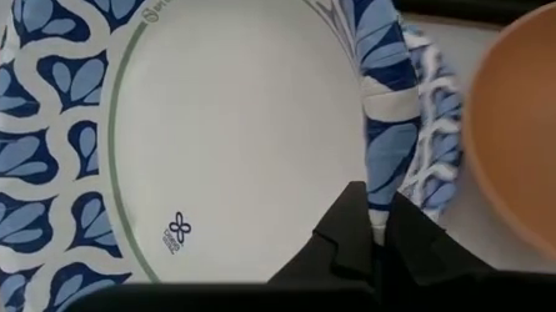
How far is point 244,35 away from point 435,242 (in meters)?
0.11

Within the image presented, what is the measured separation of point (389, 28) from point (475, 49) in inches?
10.13

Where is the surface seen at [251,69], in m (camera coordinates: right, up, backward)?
(-0.009, 0.032, -0.149)

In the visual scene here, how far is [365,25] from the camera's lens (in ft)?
0.25

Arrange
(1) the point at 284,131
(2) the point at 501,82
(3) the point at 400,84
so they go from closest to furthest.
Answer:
(3) the point at 400,84 → (1) the point at 284,131 → (2) the point at 501,82

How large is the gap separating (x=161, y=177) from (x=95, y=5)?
0.236 ft

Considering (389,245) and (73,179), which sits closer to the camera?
(389,245)

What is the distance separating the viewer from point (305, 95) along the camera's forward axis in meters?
0.14

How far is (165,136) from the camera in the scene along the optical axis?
17.2 centimetres

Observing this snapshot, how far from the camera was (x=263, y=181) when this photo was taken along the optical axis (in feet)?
0.49

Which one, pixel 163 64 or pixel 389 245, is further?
pixel 163 64

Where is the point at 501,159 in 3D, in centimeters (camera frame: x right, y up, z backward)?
(14.7, -0.2, -25.1)

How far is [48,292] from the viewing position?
163 mm

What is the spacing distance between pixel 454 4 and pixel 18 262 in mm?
313

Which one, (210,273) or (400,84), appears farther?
(210,273)

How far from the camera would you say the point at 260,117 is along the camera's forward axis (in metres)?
0.15

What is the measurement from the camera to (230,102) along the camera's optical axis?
0.511 ft

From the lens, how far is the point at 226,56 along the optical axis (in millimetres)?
154

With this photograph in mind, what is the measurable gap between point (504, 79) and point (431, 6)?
0.10 m

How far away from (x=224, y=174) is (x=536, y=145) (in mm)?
214

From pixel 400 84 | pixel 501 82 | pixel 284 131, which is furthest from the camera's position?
pixel 501 82

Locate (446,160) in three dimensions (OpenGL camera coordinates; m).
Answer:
(0.095, -0.003, -0.219)

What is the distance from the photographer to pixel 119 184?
182 mm
